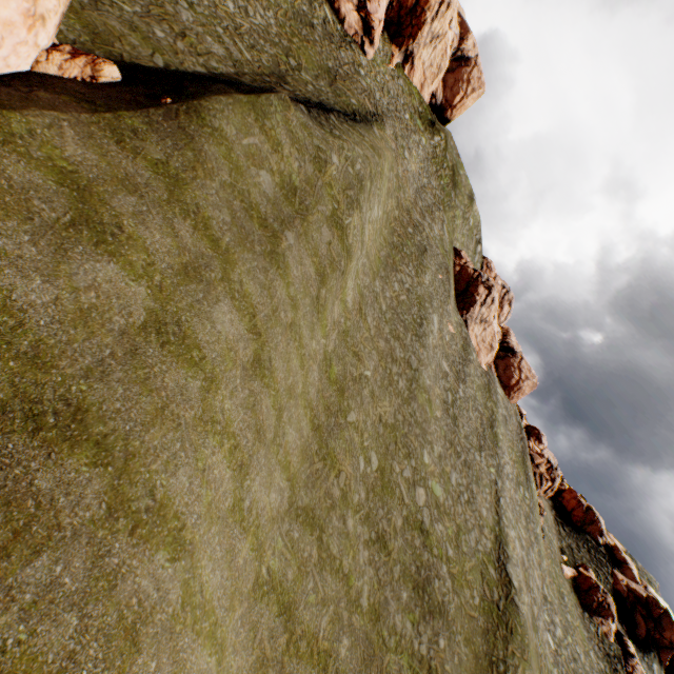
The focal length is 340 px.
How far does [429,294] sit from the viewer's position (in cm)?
3641

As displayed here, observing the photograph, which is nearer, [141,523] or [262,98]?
[141,523]

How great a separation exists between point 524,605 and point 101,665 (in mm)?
32946

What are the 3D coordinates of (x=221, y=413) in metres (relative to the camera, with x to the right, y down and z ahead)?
(-3.72, 2.46, 10.86)

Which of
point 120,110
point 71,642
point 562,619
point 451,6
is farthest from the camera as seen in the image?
point 451,6

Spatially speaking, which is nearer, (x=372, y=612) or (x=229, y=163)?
(x=229, y=163)

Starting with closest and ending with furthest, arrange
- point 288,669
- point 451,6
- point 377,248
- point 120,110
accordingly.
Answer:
point 120,110 → point 288,669 → point 377,248 → point 451,6

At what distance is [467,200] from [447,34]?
77.3 ft

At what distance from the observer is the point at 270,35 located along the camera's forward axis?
28.0 m

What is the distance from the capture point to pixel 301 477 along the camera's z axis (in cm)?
1588

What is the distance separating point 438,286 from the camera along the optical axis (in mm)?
39906

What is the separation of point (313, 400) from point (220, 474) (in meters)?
7.88

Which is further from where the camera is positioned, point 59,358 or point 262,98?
point 262,98

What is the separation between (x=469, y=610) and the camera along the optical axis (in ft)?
76.1

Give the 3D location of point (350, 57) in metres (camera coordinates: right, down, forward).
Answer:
(1.48, -31.35, 37.78)

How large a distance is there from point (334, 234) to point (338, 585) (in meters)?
18.3

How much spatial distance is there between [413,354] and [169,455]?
78.0 ft

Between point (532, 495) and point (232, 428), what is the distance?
4560 cm

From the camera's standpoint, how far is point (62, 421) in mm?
7402

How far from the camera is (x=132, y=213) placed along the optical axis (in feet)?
32.4

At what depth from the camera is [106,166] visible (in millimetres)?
10031

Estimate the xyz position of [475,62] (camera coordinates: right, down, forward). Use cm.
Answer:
(2199, -4355, 5350)

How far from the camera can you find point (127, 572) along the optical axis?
7352mm
